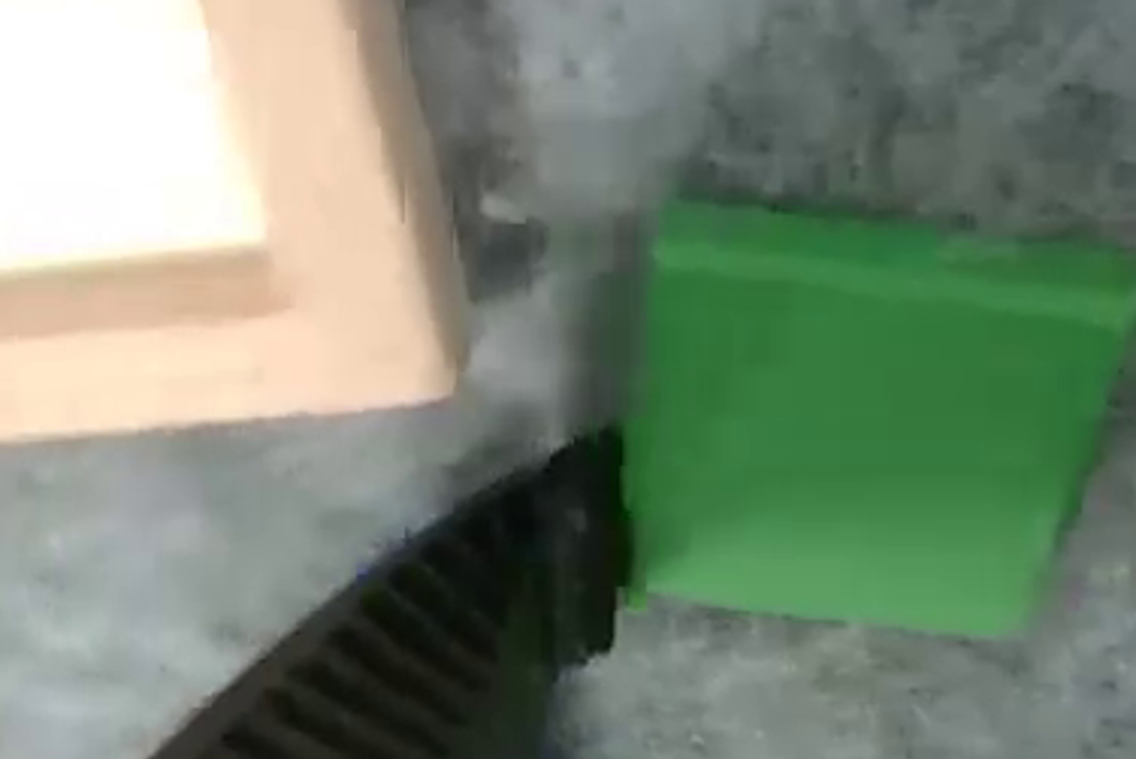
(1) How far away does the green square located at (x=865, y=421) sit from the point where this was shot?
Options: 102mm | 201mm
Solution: 102mm
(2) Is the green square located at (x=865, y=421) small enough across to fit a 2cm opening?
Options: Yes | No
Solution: No
